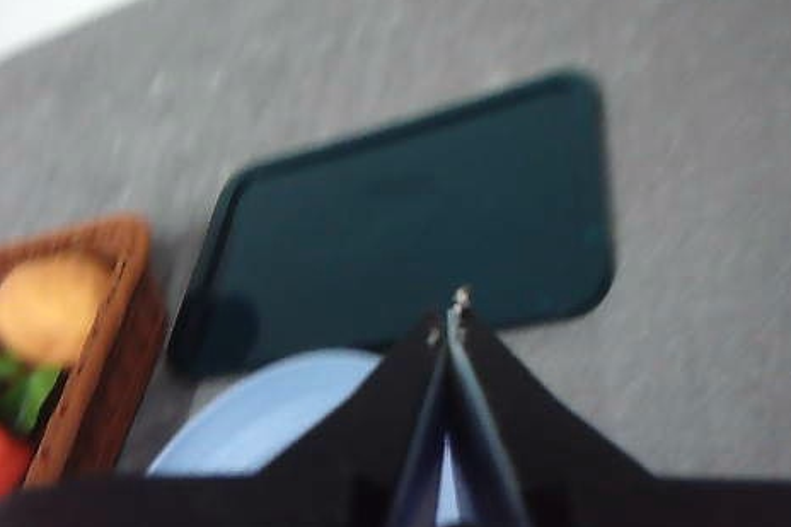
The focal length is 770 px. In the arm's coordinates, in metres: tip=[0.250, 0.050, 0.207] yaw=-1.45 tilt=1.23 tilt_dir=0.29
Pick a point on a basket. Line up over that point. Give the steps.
Basket: pixel (108, 372)
Spot straight below the gripper: below the picture
Gap right in the picture: about -0.269 m
Gap up in the picture: about 0.159 m
Picture right, in the arm's axes = (cos(yaw), sin(yaw)) = (cos(-1.45), sin(-1.45)) = (0.121, -0.993)
Picture up, in the arm's axes = (-sin(yaw), cos(yaw)) = (0.993, 0.121)
Move = gap right * picture right + gap up * picture up = -0.269 * (0.121, -0.993) + 0.159 * (0.993, 0.121) = (0.125, 0.286) m
Target = tip + move = (0.250, 0.050) + (0.125, 0.286) = (0.375, 0.336) m
Length of the move = sqrt(0.125^2 + 0.286^2) = 0.312 m
Already lined up (within 0.02 m)? 0.312 >= 0.02, so no
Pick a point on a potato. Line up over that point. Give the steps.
Potato: pixel (48, 309)
Spot straight below the gripper: below the picture
Gap right in the picture: about -0.301 m
Gap up in the picture: about 0.192 m
Picture right, in the arm's axes = (cos(yaw), sin(yaw)) = (cos(-1.45), sin(-1.45)) = (0.121, -0.993)
Picture up, in the arm's axes = (-sin(yaw), cos(yaw)) = (0.993, 0.121)
Move = gap right * picture right + gap up * picture up = -0.301 * (0.121, -0.993) + 0.192 * (0.993, 0.121) = (0.154, 0.322) m
Target = tip + move = (0.250, 0.050) + (0.154, 0.322) = (0.404, 0.372) m
Length of the move = sqrt(0.154^2 + 0.322^2) = 0.357 m
Already lined up (within 0.02 m)? 0.357 >= 0.02, so no
